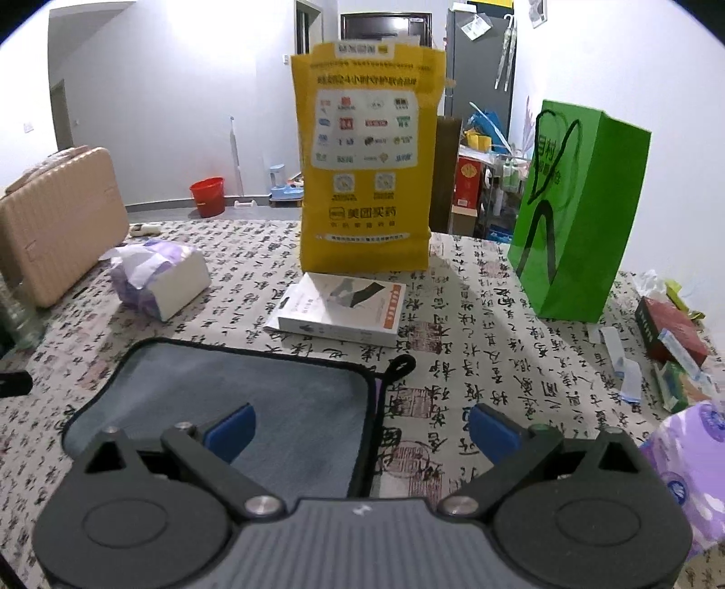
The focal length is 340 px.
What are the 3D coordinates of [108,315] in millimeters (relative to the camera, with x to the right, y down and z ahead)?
(-391, -17, 405)

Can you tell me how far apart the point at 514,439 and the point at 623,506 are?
48 millimetres

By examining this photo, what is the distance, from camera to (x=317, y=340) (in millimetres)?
366

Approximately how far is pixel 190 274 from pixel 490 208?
175.8cm

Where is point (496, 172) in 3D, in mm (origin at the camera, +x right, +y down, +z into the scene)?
(731, -858, 1641)

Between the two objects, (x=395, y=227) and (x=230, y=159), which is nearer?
(x=395, y=227)

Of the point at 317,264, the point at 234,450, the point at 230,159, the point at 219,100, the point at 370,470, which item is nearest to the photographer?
the point at 234,450

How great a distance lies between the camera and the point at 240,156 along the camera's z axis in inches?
97.31

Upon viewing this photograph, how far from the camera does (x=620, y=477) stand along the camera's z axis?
0.171 ft

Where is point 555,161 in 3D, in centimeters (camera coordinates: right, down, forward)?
(23.5, -20.3, 33.1)

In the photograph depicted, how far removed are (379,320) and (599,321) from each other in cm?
31.3

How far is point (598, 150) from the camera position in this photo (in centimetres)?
25.1

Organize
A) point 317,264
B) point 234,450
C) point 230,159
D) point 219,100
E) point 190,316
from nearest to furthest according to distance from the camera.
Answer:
point 234,450
point 190,316
point 317,264
point 219,100
point 230,159

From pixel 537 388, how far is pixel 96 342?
556 mm

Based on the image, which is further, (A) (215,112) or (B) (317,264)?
(A) (215,112)

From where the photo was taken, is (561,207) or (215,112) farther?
(215,112)

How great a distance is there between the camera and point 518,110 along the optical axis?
6.474 ft

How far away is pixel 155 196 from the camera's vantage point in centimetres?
277.0

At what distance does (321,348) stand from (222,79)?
2.854 metres

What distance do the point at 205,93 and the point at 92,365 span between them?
2.858 metres

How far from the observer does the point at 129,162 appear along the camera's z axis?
252.8cm

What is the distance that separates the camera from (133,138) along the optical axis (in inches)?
92.84

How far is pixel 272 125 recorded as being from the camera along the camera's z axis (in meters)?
2.508
